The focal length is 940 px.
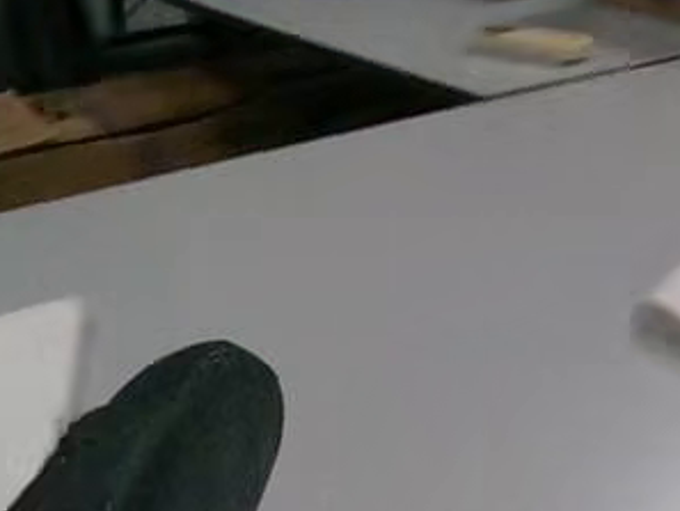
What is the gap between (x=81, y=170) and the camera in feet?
3.883

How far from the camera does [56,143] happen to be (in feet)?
3.888

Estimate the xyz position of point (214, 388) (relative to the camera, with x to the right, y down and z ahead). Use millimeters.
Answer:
(-11, 12, 89)

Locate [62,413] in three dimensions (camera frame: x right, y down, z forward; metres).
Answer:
(-0.106, 0.062, 0.378)

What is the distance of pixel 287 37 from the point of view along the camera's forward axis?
0.981m

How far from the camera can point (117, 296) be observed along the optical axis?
1.555 feet

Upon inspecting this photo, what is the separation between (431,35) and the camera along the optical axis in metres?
0.938

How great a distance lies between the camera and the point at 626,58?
0.819 meters

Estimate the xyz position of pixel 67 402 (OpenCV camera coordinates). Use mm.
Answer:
(-106, 59, 386)

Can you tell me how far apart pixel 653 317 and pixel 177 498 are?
1.187 feet

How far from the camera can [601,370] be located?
369 mm

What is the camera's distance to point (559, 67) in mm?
811

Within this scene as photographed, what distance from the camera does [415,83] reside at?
81.9cm
